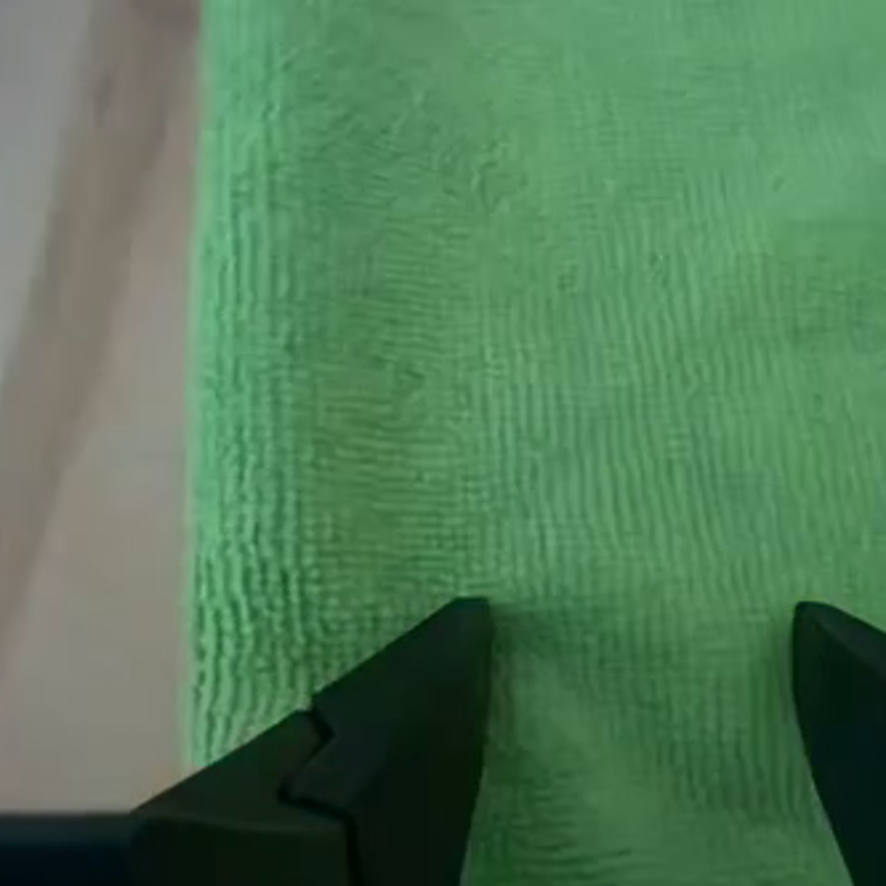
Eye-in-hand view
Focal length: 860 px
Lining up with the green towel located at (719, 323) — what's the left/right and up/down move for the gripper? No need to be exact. 1 cm to the right and 4 cm up in the gripper's own frame.
